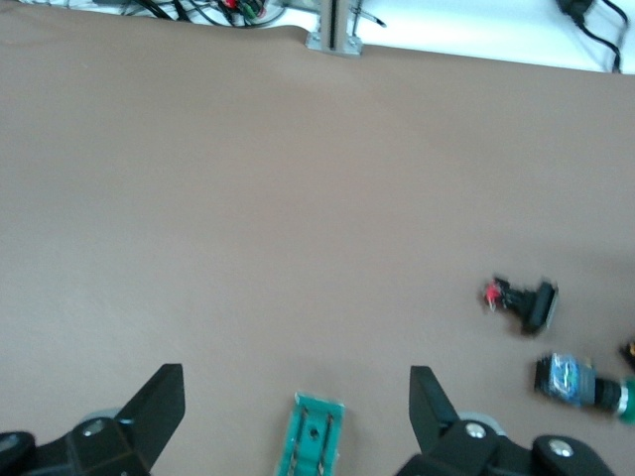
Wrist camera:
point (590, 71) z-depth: 58.3 centimetres
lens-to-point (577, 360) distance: 38.1 centimetres
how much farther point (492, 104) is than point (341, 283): 13.0 centimetres
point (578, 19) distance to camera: 62.3 centimetres
